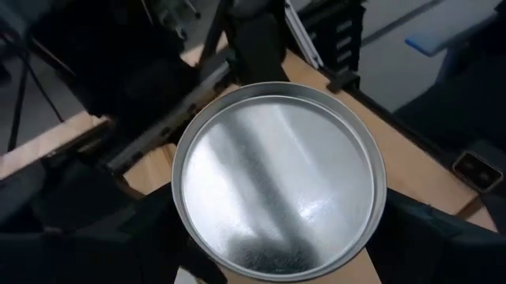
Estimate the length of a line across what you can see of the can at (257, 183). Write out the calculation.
Physical size ≈ 6.8 cm
Edge pixels: (171, 183), (386, 183)
Size in the image = 386 − 171 = 215 px
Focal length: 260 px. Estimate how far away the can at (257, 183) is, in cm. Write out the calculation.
Distance = focal length × physical size ÷ size in the image = 260 × 6.8 ÷ 215 = 8.2 cm
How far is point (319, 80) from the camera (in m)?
0.498
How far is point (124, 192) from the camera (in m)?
0.117
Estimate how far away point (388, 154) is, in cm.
37.3
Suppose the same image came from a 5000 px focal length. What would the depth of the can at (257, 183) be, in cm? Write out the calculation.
Distance = focal length × physical size ÷ size in the image = 5000 × 6.8 ÷ 215 = 158.1 cm
